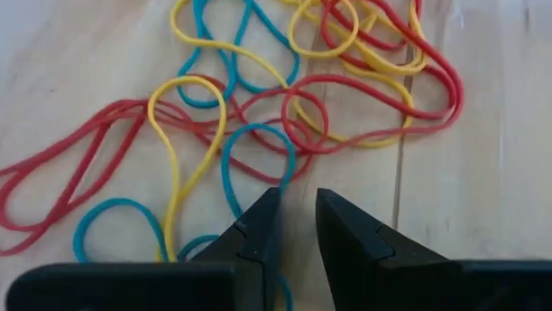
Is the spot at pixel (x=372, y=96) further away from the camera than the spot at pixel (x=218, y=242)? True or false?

true

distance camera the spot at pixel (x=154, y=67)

It's about 13.4 cm away.

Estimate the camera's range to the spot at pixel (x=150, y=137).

It's about 12.1 cm away.

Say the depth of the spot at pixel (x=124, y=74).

13.3 cm from the camera.

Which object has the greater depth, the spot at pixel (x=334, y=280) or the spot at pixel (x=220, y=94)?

It would be the spot at pixel (x=220, y=94).

